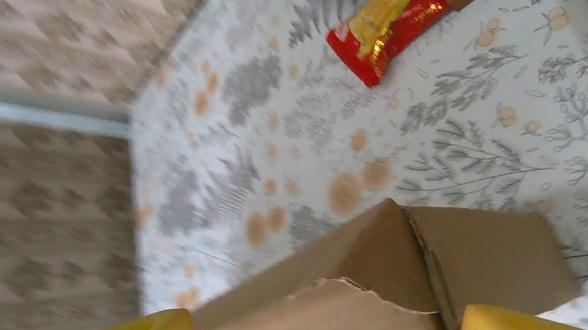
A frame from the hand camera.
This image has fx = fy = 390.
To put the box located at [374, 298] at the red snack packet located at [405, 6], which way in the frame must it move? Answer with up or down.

up

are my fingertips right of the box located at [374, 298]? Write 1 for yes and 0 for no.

0

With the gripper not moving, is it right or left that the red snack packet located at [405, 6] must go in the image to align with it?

left

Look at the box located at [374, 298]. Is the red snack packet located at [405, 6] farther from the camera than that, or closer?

farther

